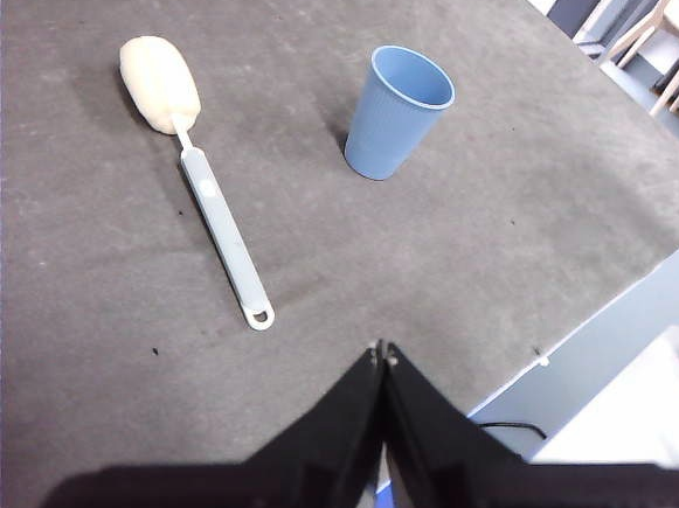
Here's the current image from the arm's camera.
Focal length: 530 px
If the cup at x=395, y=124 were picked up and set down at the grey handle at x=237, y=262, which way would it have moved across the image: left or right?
left
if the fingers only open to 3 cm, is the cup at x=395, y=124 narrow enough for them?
no
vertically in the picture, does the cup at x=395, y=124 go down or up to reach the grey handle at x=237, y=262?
down
